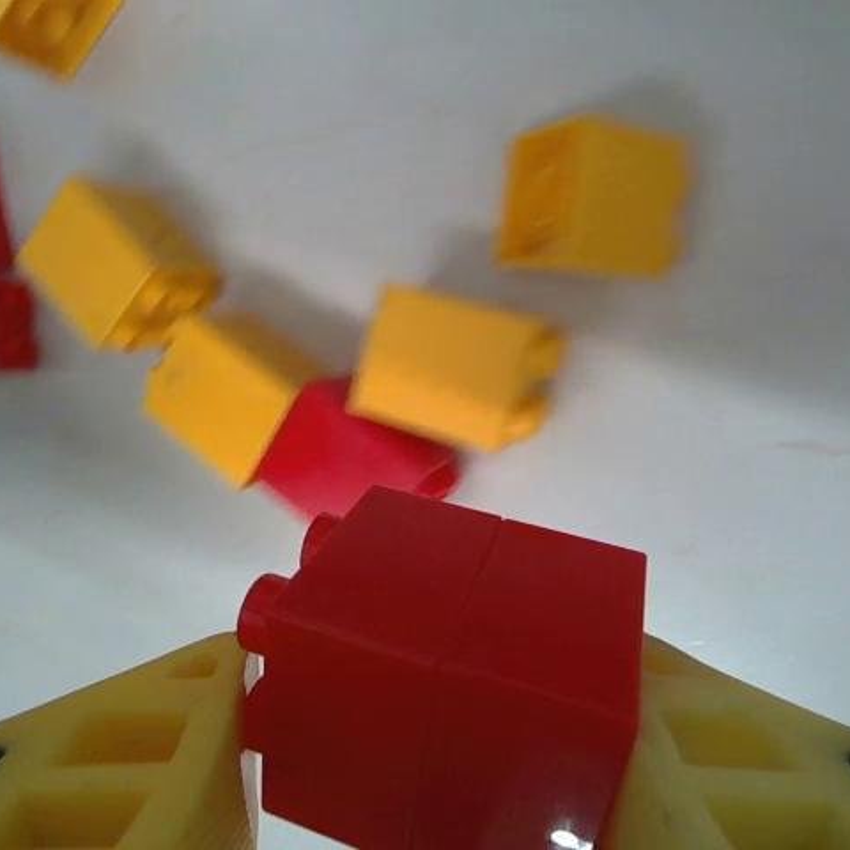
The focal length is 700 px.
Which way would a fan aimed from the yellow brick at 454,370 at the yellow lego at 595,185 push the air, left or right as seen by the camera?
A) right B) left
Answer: A)
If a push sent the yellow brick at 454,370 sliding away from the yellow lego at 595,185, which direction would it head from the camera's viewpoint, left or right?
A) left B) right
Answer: A)
